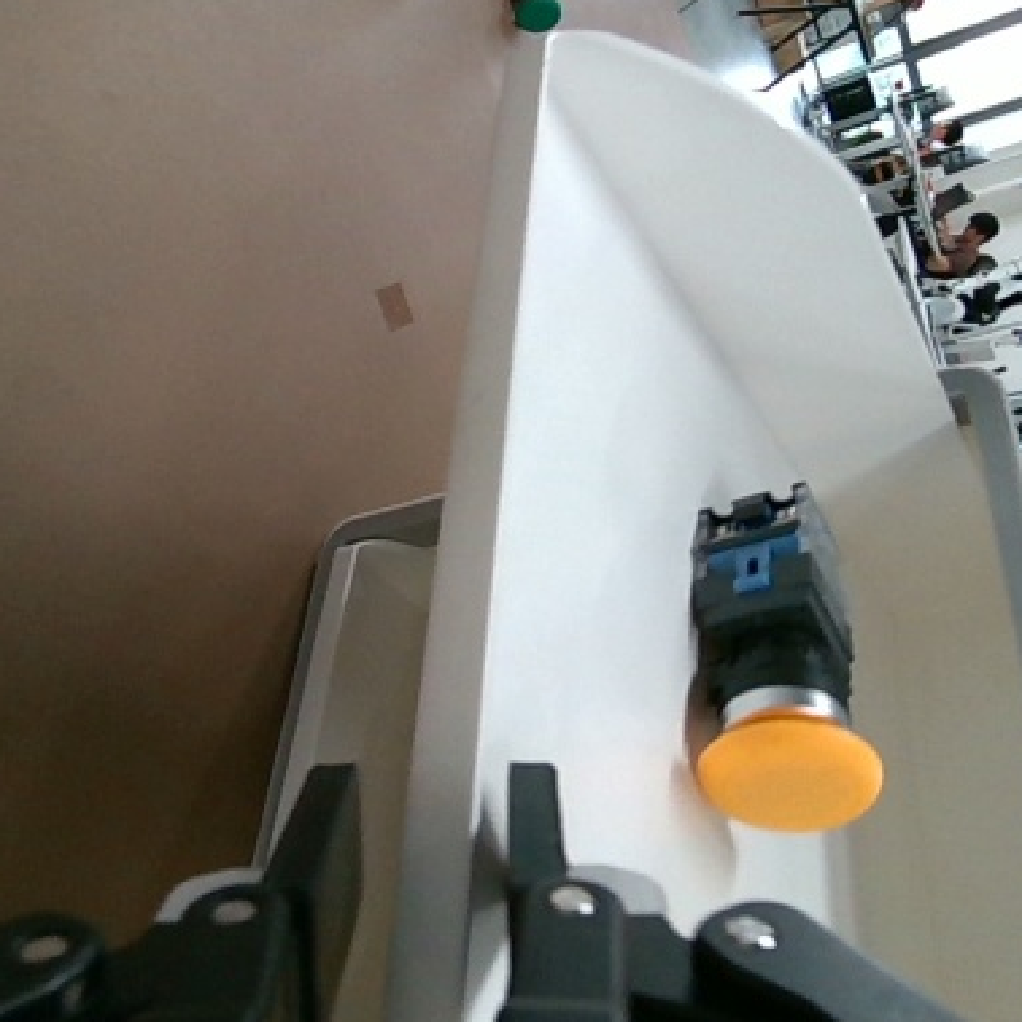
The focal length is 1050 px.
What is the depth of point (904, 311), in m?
0.32
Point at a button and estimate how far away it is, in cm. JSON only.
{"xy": [777, 664], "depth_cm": 23.5}
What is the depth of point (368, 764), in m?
0.42
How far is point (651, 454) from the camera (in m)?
0.26
